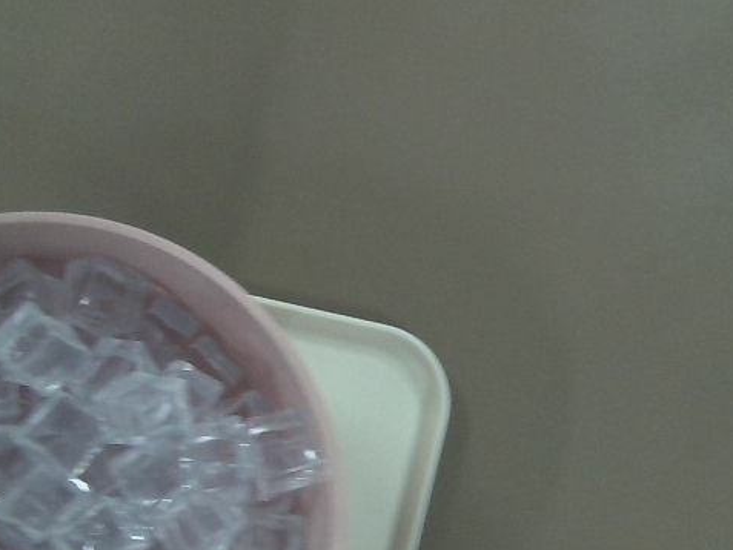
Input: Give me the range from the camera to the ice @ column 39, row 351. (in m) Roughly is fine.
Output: It's 0.25 m away.
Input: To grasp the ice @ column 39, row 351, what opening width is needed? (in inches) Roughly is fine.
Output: Something like 1 in.
